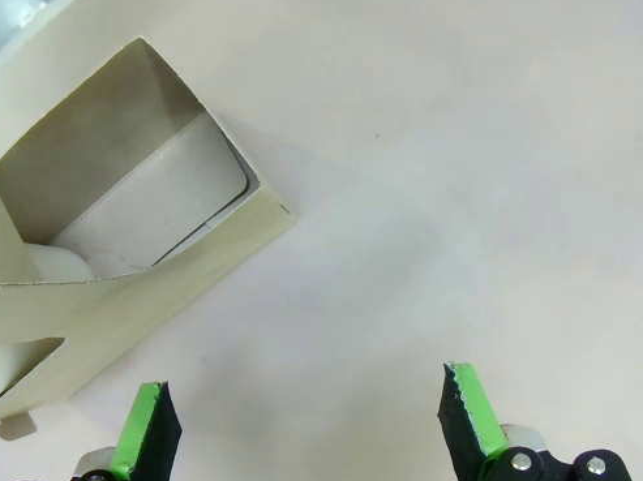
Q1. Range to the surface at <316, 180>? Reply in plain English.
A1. Maybe 9.6 inches.

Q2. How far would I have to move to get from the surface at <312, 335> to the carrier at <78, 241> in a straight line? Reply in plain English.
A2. Best guess: 5.8 inches.

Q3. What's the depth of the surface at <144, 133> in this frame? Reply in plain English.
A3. 9.0 inches from the camera.

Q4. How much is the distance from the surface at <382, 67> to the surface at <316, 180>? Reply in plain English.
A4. Somewhere around 2.9 inches.

